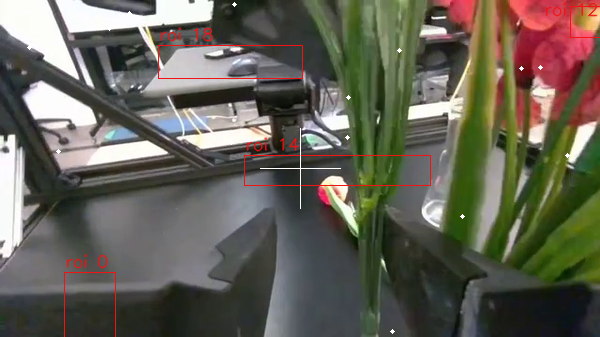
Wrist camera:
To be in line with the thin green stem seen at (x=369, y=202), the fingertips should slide 1.0 centimeters to the right.
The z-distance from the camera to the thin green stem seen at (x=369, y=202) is 9.9 centimeters.
